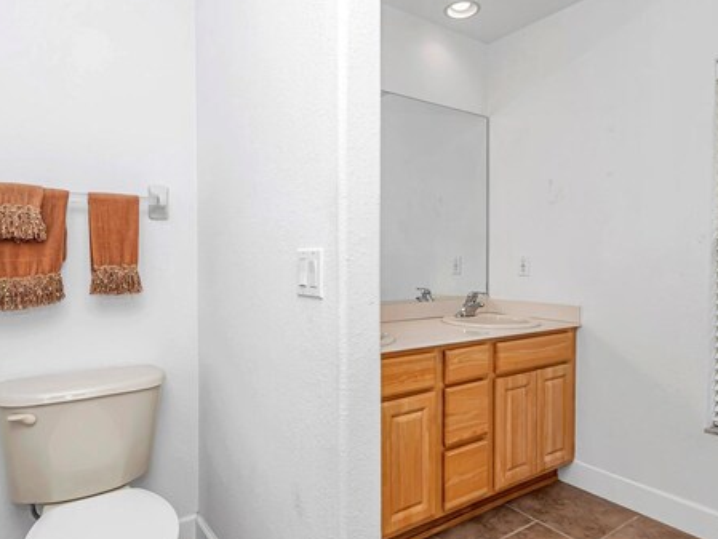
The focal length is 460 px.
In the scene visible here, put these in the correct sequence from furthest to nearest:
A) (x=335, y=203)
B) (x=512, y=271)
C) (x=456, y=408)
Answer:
(x=512, y=271), (x=456, y=408), (x=335, y=203)

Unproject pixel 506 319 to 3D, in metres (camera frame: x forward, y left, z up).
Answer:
(2.51, -0.79, -0.27)

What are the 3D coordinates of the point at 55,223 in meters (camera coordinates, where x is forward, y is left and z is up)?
(1.49, 0.99, 0.15)

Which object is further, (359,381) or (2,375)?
(2,375)

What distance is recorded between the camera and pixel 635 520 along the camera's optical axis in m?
2.09

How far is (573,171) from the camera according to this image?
94.7 inches

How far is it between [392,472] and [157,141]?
1.52m

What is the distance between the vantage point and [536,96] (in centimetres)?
257

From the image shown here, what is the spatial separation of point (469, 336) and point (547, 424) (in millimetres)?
703

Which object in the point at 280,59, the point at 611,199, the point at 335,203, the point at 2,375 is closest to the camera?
the point at 335,203

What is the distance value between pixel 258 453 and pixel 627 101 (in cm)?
221

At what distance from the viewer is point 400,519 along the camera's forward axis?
5.68ft

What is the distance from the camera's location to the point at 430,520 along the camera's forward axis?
187 cm

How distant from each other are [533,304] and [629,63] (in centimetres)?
127

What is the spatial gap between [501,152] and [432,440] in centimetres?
174

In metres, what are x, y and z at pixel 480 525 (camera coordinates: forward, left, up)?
(2.05, -0.53, -1.12)

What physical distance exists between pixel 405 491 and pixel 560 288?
4.50ft

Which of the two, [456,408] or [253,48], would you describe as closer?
[253,48]

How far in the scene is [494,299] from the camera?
2757mm

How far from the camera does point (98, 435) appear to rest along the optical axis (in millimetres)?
1452

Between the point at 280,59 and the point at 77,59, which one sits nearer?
the point at 280,59

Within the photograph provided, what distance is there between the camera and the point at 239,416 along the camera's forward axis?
1.51 metres

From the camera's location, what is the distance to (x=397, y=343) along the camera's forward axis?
1.79 metres
